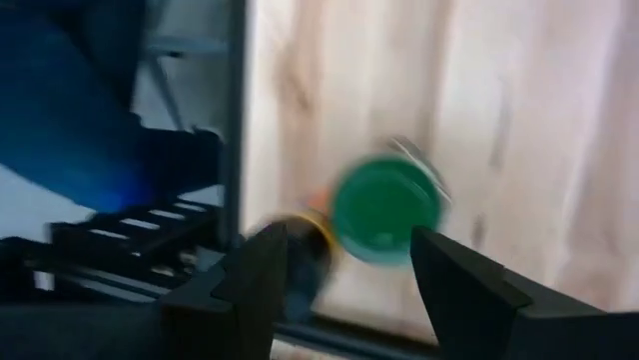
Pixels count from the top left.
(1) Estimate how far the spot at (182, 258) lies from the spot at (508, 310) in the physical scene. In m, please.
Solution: Roughly 0.362 metres.
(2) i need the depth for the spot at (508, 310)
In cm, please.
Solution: Its depth is about 6.1 centimetres.
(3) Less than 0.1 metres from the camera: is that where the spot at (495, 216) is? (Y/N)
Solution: N
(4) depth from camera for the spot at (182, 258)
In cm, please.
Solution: I'd say 36.2 centimetres.
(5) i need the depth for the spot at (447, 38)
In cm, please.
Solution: It's about 20.3 centimetres away.
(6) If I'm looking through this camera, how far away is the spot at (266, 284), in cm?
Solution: The camera is 7.6 centimetres from the spot at (266, 284).
